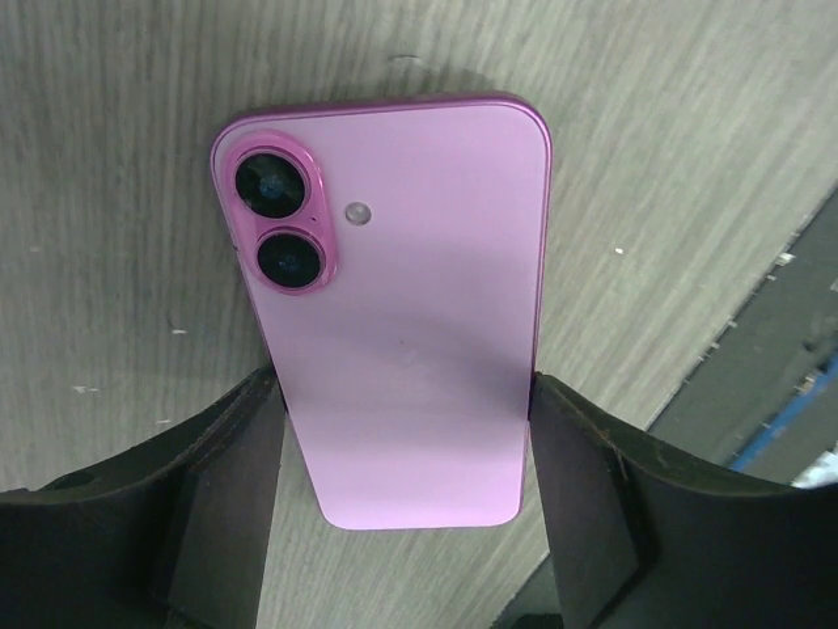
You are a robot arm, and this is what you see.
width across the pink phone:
0.068 metres
